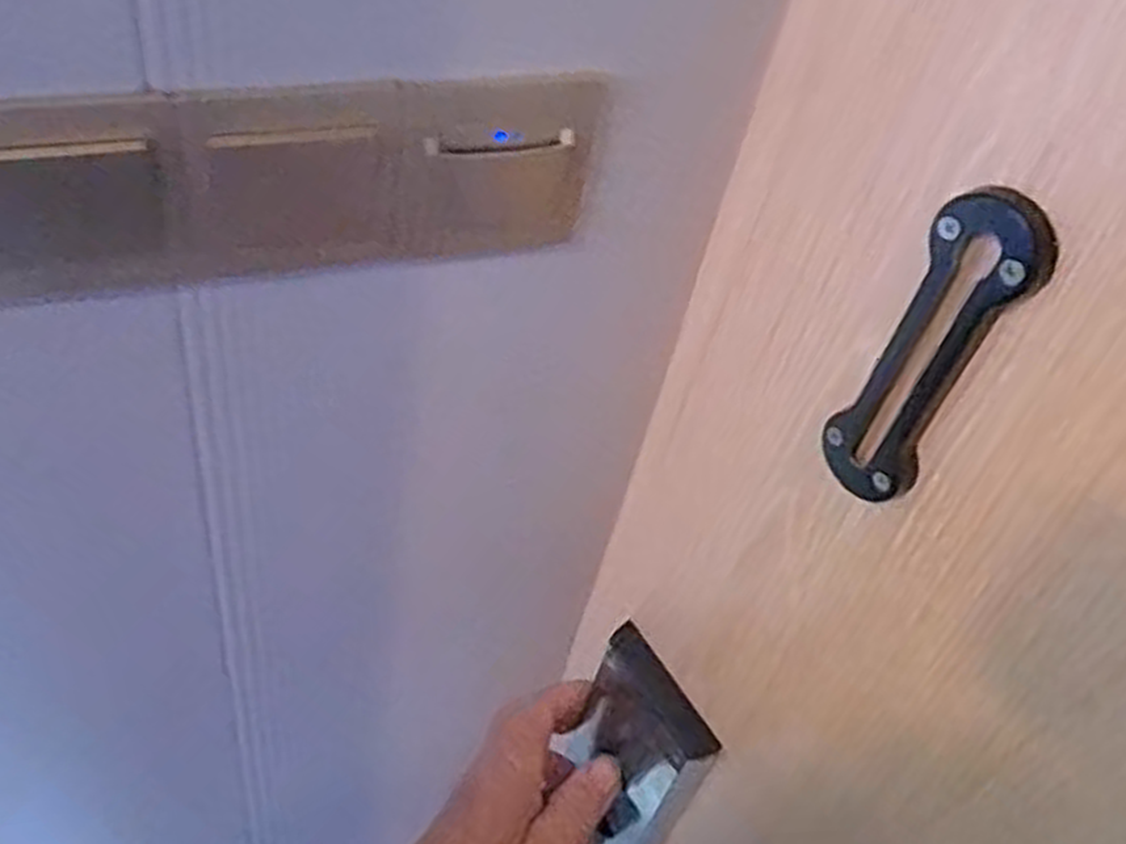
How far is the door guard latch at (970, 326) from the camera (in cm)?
30.6
